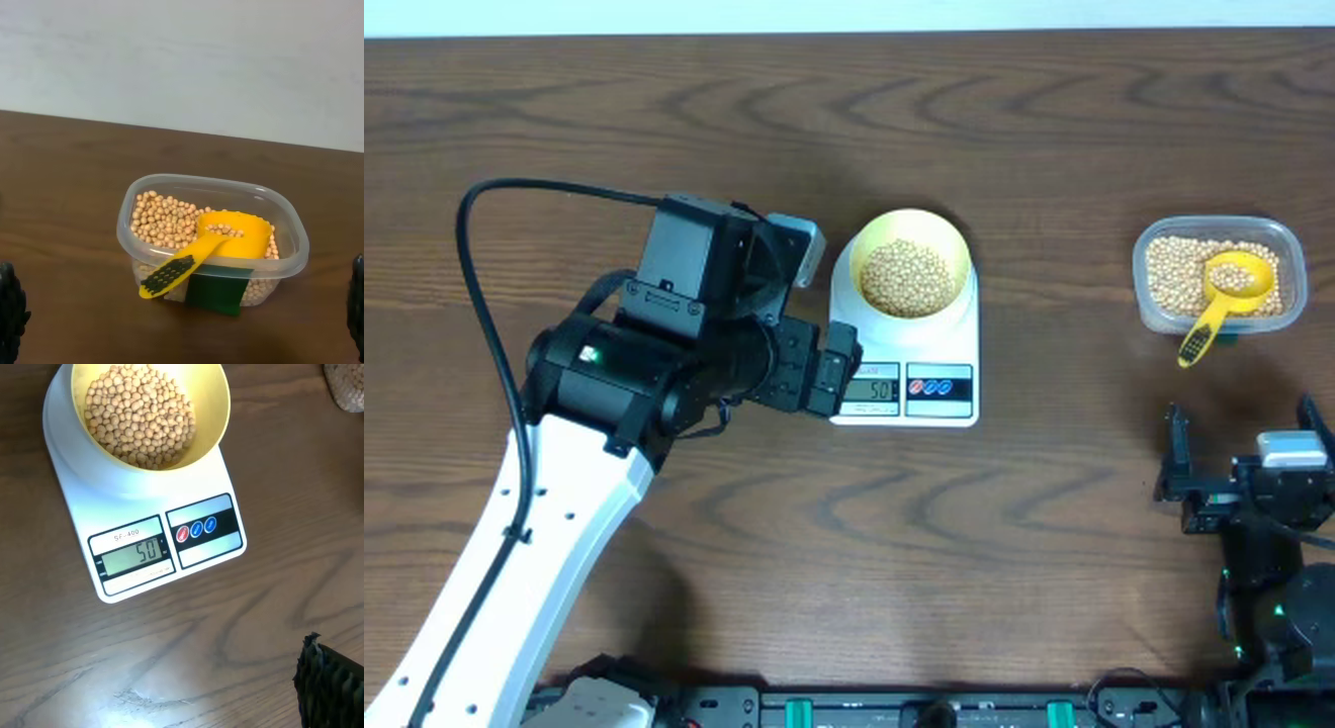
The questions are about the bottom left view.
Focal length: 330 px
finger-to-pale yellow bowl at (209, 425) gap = 22.1 cm
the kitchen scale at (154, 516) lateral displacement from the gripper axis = right by 0.7 cm
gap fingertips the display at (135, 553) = 19.7 cm
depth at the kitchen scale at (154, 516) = 29.3 cm
